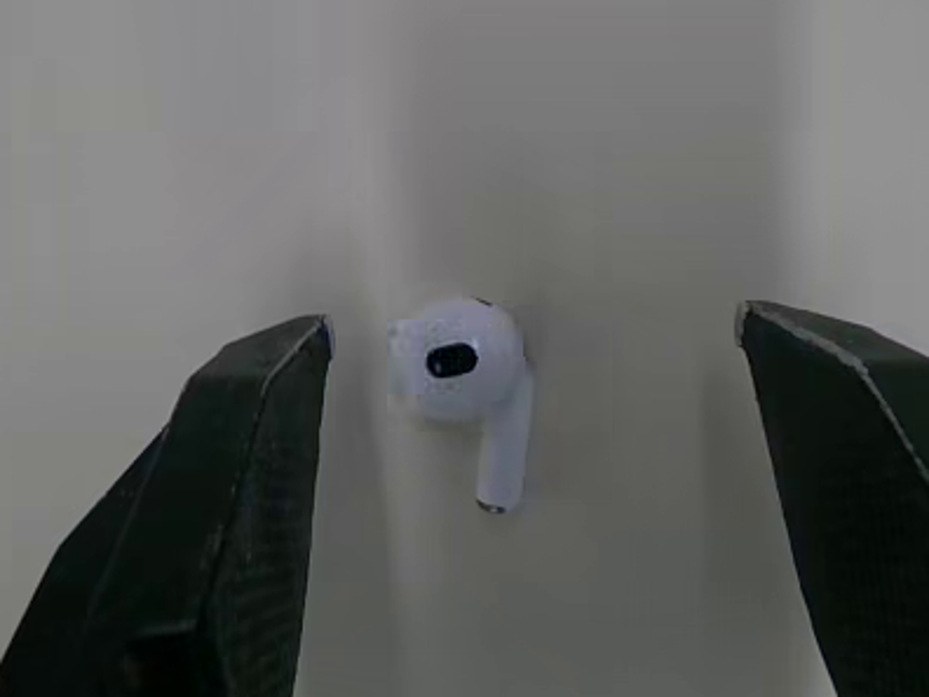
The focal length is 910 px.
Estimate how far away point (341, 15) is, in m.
0.12
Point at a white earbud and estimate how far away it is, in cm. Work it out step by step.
Location: (458, 367)
Opposite edges: (422, 312), (527, 456)
Apparent span = √((527 - 422)² + (456 - 312)²) = 178 px
Real span ≈ 2.5 cm
Depth = focal length · real span / apparent span = 910 · 2.5 / 178 = 12.8 cm
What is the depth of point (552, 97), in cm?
12.5
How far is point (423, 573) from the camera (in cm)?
13.2
